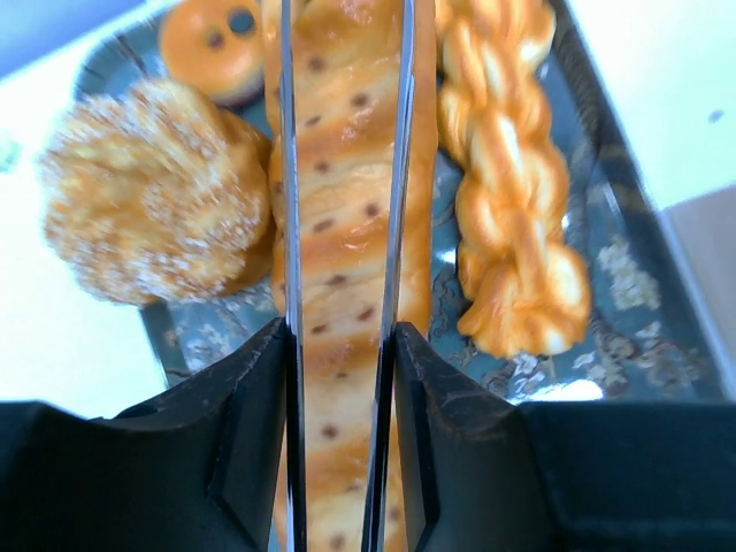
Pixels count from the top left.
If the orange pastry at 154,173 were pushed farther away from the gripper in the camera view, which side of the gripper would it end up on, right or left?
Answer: left
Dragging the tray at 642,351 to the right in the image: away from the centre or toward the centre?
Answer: away from the centre
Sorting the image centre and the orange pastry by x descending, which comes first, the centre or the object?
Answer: the centre
